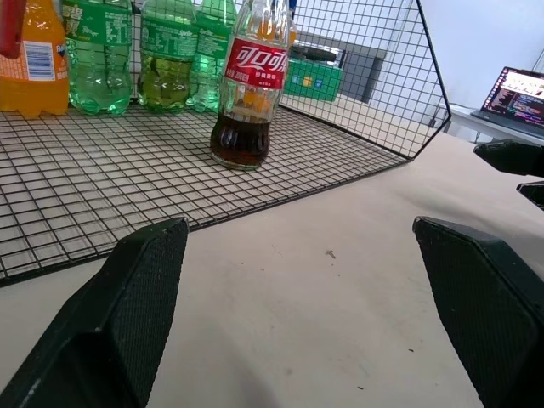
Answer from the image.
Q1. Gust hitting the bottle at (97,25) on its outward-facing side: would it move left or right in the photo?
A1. right

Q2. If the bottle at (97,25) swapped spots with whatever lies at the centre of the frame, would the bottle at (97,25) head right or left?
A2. right

